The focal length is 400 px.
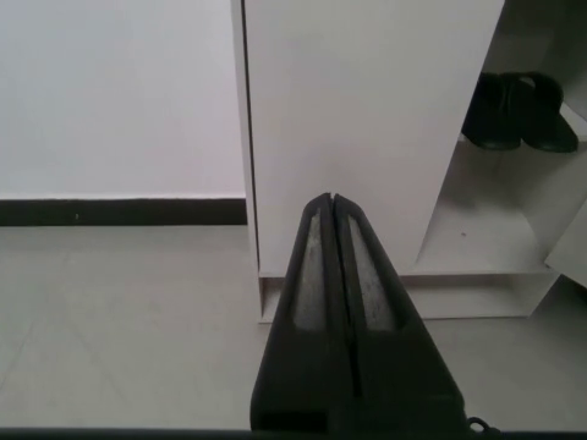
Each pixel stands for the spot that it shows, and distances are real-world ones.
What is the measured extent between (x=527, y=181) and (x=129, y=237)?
760mm

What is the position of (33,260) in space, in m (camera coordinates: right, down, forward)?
(-0.500, 0.079, 0.772)

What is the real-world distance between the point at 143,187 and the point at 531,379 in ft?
2.510

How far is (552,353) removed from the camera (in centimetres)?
66.5

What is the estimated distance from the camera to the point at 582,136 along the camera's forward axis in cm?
52.6

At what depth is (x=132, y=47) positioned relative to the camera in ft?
2.002

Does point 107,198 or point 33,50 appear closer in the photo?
point 33,50

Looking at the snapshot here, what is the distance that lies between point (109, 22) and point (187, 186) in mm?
305

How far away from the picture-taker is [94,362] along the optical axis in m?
0.633

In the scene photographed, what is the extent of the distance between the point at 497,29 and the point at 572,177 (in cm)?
25.4

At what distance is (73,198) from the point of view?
79.0 centimetres

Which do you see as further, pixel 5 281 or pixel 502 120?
pixel 5 281

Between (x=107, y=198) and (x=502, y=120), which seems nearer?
(x=502, y=120)

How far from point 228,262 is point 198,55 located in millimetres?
369

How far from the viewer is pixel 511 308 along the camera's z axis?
0.705 meters

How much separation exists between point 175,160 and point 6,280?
15.10 inches

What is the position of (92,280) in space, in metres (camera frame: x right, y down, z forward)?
(-0.372, 0.112, 0.742)

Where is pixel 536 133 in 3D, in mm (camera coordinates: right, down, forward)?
(312, -111, 504)

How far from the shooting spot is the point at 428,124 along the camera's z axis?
0.428 m

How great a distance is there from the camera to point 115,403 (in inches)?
23.35

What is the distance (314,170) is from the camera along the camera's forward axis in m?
0.456
